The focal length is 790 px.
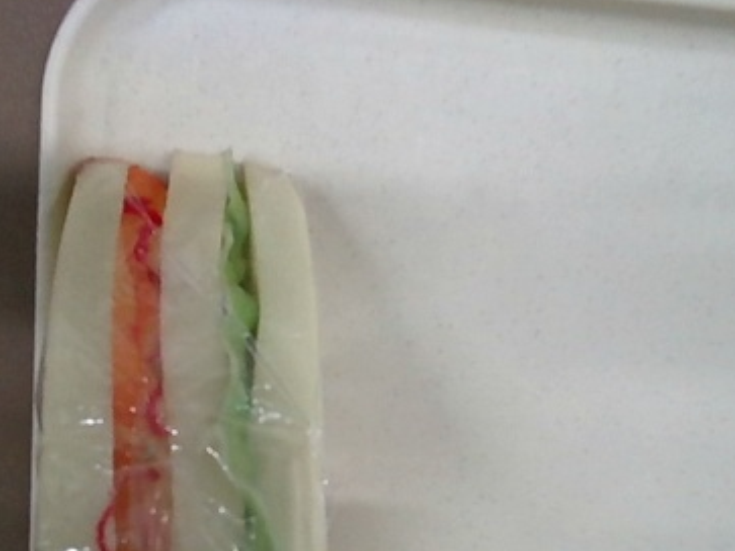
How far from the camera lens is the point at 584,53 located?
0.178 m

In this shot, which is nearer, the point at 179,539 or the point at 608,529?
the point at 179,539

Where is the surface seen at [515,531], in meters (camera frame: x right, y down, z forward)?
(0.036, 0.063, 0.194)

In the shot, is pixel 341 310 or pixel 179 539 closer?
pixel 179 539

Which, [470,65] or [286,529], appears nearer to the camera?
[286,529]

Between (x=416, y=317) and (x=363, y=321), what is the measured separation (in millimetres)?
12

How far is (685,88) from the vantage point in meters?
0.182

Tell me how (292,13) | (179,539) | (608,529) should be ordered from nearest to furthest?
(179,539) < (292,13) < (608,529)

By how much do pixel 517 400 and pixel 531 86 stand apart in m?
0.071

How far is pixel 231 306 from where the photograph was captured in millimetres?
146

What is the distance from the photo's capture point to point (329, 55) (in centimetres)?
17.3

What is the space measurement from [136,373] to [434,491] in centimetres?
8.7

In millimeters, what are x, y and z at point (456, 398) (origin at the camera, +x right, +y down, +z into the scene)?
(21, 29, 187)

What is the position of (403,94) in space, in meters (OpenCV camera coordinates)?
(0.007, -0.039, 0.176)

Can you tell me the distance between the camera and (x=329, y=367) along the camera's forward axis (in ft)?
0.601

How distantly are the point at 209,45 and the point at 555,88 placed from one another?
7.5 centimetres

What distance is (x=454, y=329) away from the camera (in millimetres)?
185

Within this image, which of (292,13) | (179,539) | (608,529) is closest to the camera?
(179,539)

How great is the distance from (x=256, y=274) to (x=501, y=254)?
0.060m

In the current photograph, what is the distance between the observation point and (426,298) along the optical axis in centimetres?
18.3

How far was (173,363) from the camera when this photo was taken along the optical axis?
13.6cm

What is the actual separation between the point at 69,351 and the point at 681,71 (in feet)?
0.462

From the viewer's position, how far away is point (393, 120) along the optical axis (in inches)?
6.94
